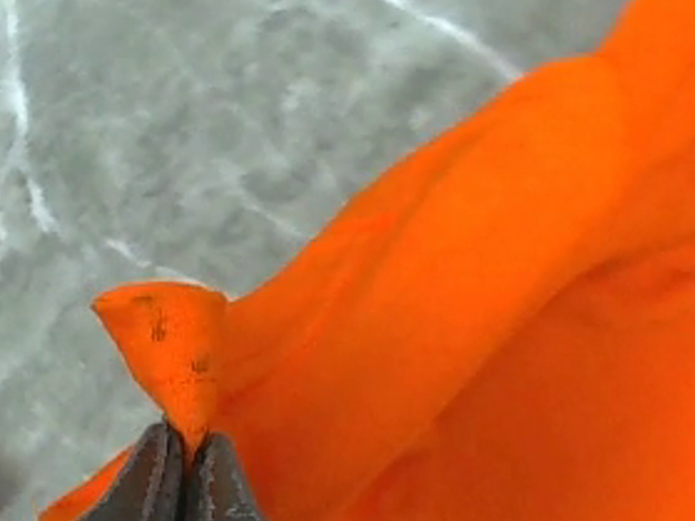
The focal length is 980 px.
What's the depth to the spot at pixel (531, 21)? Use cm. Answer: 35.8 cm
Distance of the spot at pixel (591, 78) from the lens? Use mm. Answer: 306 mm
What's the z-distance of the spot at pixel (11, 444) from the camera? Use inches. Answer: 12.7 in
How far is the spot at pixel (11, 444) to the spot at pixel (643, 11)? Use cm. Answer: 25.1 cm
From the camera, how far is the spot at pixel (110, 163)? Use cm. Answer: 34.6 cm
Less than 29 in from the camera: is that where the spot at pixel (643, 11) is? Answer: yes
